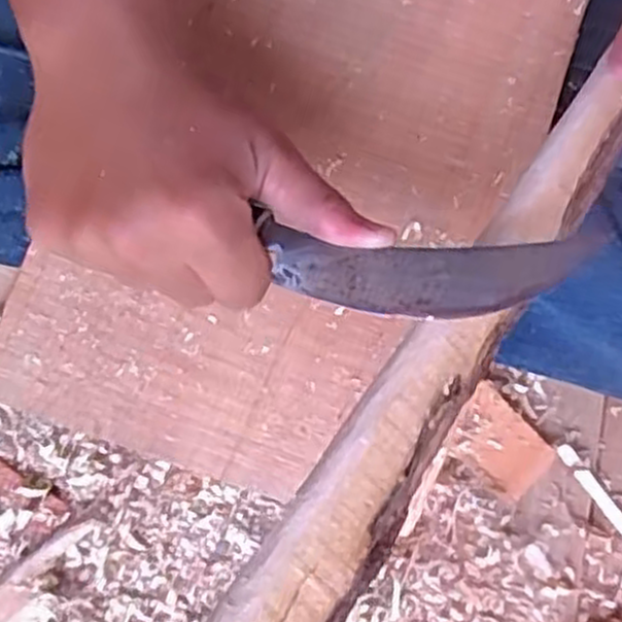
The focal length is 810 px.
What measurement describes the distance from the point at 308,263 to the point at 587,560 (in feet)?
1.182

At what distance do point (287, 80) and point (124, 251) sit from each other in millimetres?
137

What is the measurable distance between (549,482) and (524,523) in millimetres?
31

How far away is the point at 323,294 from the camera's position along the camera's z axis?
27.1 cm

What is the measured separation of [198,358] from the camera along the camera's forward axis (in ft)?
1.141

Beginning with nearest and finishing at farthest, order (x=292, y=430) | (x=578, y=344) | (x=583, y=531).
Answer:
(x=292, y=430) < (x=578, y=344) < (x=583, y=531)

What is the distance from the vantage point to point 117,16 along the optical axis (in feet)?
0.886

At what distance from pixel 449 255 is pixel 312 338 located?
0.103 metres

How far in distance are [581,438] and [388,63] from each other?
30.8cm

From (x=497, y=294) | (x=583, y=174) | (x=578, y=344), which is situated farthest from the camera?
(x=578, y=344)

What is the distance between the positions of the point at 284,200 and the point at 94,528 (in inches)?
13.21

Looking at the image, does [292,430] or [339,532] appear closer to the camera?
[339,532]

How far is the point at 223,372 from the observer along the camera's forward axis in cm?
34.7

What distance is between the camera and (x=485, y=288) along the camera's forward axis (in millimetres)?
254

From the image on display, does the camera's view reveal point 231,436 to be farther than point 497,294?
Yes

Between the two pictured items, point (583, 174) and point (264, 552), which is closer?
point (264, 552)

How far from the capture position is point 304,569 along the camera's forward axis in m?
0.226

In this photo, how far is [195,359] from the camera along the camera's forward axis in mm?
348

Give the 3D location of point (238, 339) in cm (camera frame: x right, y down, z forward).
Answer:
(-3.1, 1.1, 34.8)

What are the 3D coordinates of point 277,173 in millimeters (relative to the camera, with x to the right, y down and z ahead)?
(-11, -47, 272)

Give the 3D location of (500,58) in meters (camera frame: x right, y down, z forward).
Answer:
(0.087, -0.116, 0.355)

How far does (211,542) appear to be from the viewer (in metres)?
0.538

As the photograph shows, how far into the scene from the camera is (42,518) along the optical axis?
0.527 meters
